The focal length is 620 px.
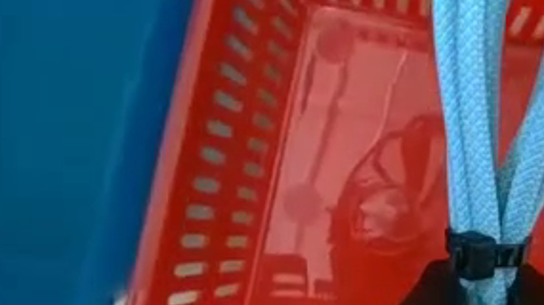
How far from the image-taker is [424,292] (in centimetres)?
8.6

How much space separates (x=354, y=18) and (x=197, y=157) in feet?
0.243

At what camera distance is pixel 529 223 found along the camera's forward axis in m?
0.088

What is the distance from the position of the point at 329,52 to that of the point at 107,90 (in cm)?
6.8

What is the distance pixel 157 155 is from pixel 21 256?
77mm

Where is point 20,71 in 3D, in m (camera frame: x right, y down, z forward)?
(-0.074, -0.024, 0.208)

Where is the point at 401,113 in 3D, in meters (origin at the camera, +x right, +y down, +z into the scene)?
(0.040, -0.012, 0.186)

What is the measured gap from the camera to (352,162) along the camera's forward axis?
0.187 meters

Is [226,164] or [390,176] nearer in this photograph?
[226,164]

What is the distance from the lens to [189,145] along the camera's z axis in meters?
0.145

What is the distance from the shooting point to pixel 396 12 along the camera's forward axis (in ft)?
0.614

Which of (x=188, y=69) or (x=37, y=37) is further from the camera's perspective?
(x=37, y=37)

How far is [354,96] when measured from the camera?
189mm

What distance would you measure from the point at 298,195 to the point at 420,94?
0.048m

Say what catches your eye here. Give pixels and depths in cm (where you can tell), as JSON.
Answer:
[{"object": "black tie", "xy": [480, 256]}, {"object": "coiled pale blue braided cable", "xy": [533, 23]}, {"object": "red bin", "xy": [199, 216], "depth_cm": 15.5}]

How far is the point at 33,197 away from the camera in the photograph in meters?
0.201

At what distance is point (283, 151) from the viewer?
19.0 centimetres

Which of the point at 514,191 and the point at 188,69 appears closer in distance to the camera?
the point at 514,191
